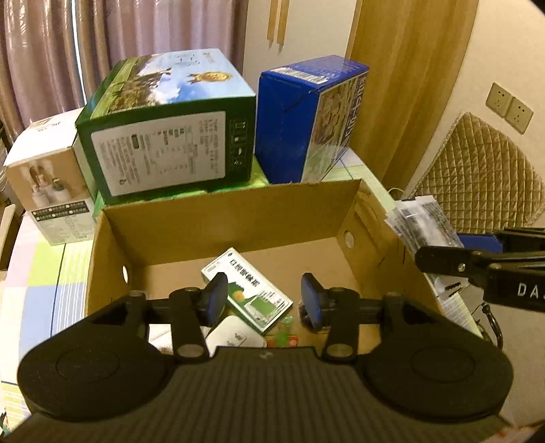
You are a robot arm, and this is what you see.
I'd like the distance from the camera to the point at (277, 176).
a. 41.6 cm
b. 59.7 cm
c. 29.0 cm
a

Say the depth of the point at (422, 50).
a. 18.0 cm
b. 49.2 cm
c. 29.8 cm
b

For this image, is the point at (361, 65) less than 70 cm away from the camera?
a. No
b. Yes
b

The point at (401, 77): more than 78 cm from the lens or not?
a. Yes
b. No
b

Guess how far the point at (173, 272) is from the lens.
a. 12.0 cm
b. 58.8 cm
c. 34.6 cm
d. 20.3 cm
c

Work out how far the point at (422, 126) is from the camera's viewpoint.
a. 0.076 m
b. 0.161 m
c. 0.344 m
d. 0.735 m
d

